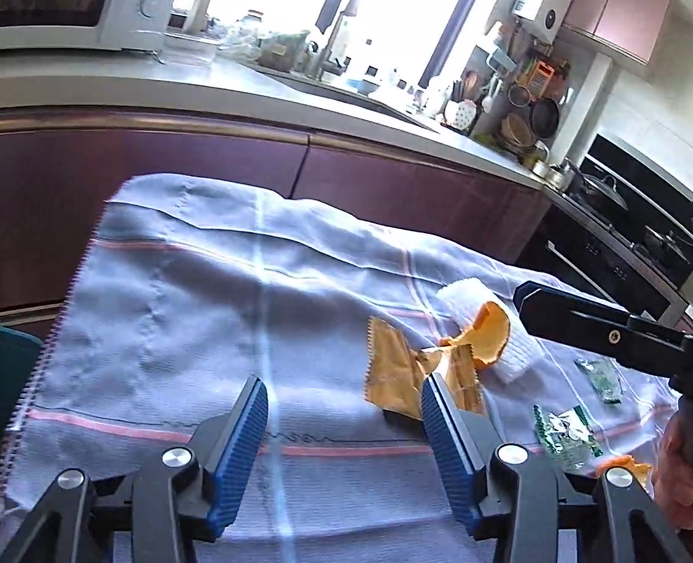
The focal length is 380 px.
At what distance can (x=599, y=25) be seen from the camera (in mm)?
1391

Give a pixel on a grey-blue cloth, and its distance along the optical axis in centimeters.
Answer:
(192, 320), 22.7 centimeters

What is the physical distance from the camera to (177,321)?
220 millimetres

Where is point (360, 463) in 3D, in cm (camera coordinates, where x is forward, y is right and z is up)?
(19.4, 0.8, -10.2)

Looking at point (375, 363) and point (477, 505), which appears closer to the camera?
point (477, 505)

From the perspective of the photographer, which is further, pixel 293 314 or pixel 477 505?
pixel 293 314

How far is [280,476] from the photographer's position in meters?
0.170

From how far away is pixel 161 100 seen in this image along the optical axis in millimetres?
433

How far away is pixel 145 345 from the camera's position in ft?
0.637

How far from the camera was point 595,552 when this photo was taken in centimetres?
5.0

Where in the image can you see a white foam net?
(515, 366)

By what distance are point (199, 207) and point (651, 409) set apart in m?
0.620

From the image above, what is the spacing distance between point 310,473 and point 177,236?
20.2cm

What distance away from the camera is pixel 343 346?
273mm

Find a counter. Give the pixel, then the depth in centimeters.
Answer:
(93, 88), 35.5 centimeters

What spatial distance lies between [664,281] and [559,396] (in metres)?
1.504

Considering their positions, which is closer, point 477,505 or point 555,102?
point 477,505

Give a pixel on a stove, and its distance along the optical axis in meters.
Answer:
(616, 234), 1.411 meters

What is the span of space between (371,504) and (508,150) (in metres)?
2.242

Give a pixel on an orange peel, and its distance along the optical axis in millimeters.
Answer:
[493,339], 317 millimeters

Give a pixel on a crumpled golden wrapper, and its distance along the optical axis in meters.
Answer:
[392,376], 0.229 meters

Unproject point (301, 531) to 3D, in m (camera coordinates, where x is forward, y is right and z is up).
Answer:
(0.150, -0.021, -0.118)

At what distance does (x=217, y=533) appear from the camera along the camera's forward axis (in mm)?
64
